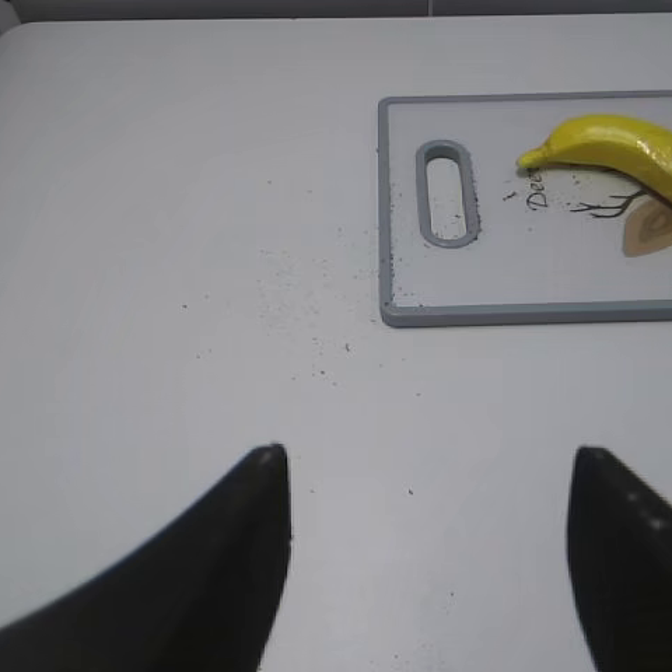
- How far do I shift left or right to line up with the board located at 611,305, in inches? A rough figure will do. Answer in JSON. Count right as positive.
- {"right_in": 4}
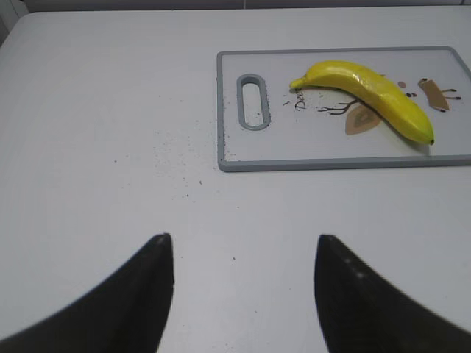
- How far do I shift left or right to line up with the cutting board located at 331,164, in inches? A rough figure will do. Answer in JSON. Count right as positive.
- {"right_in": 4}
